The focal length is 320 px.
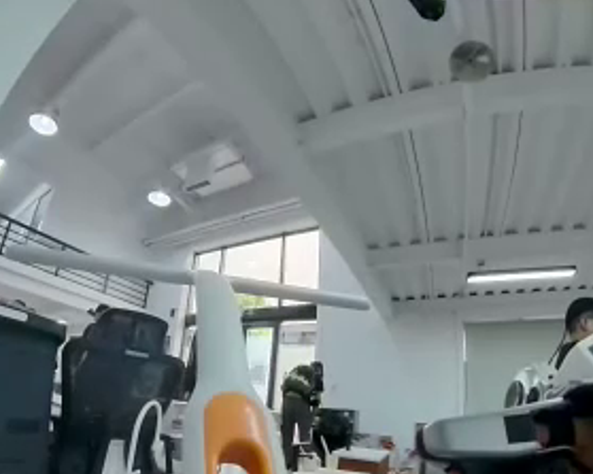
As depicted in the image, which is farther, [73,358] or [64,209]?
[64,209]

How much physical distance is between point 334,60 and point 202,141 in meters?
3.926

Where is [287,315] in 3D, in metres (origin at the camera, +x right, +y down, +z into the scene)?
(-0.133, 1.429, 5.805)

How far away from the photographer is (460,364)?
431.3cm

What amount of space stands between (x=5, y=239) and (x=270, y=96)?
17.201 ft

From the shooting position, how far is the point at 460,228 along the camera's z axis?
3108mm

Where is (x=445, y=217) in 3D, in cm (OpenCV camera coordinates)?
(136.1, -21.0, 298.1)

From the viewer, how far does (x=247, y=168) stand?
5684 mm

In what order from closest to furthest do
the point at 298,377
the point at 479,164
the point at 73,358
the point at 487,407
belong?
1. the point at 73,358
2. the point at 479,164
3. the point at 298,377
4. the point at 487,407

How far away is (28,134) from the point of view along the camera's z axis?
4.433m

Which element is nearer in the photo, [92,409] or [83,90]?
[92,409]

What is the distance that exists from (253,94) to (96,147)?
480.0 cm

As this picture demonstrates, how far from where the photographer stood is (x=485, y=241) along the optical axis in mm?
3213

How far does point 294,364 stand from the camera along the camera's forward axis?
17.721 feet

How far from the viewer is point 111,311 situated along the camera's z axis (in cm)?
104.9

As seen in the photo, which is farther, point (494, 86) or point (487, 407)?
point (487, 407)

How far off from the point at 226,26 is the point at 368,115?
93.4cm

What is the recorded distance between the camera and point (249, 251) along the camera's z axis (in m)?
6.445

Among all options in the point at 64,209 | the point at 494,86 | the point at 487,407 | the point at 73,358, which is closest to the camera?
the point at 73,358

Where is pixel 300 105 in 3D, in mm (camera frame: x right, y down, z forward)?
(41, -812, 2016)

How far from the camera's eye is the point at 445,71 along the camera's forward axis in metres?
1.732

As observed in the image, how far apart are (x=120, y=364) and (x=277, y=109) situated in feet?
5.034

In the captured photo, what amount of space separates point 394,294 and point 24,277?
5.931 metres
